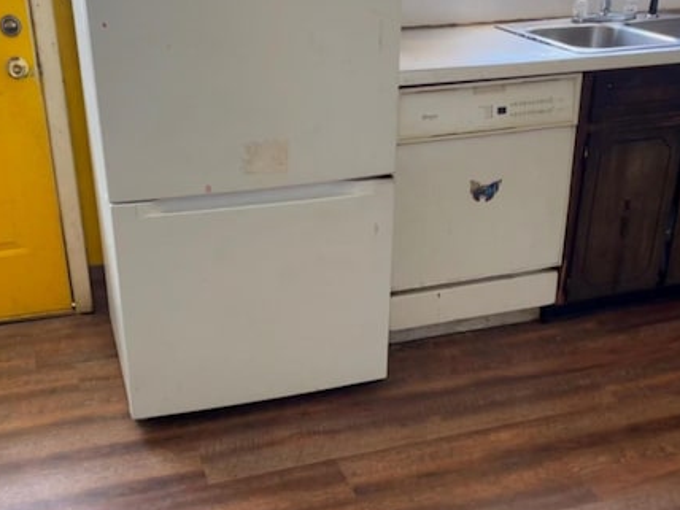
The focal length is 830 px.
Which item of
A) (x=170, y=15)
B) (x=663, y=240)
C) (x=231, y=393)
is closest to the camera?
(x=170, y=15)

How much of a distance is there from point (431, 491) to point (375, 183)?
30.5 inches

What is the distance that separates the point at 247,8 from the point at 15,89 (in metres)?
1.01

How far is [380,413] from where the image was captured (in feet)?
7.55

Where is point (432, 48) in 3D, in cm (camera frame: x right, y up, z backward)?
(28, 62, -252)

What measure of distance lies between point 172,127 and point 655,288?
5.83 feet

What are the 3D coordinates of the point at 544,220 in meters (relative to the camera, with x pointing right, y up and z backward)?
(0.63, 0.11, -2.57)

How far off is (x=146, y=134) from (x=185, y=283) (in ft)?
1.28

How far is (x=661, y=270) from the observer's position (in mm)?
2806

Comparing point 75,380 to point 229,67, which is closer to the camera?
point 229,67

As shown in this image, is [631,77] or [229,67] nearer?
[229,67]

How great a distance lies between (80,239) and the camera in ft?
8.95

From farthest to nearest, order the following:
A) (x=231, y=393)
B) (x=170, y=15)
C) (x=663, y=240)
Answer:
(x=663, y=240) → (x=231, y=393) → (x=170, y=15)

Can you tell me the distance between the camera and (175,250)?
201cm

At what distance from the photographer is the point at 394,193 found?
229 cm

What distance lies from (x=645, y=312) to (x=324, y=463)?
135 cm

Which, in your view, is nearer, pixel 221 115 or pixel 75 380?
pixel 221 115

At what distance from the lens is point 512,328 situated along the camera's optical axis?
276 cm

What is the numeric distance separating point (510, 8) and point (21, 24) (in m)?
1.64

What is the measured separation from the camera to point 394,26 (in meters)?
1.98

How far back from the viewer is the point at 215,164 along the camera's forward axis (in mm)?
1961

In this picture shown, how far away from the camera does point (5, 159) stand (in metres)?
2.56

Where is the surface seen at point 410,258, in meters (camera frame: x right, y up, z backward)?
(0.21, -0.01, -2.49)
